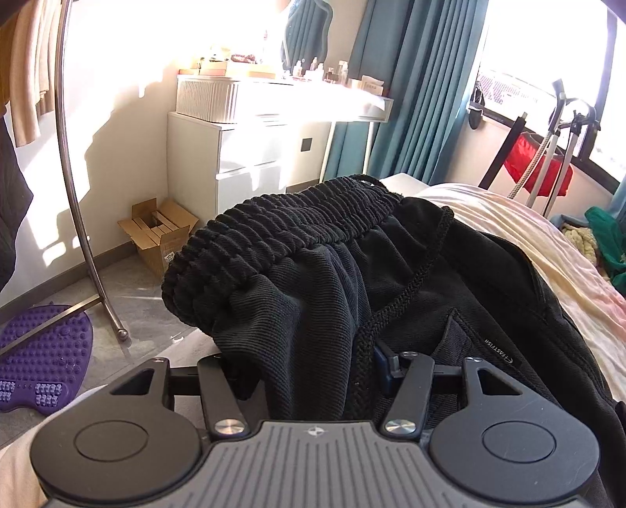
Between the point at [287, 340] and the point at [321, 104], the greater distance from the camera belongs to the point at [321, 104].
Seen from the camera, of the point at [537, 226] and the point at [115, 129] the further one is the point at [115, 129].
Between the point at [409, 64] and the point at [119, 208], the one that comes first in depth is the point at [119, 208].
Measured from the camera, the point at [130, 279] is 109 centimetres away.
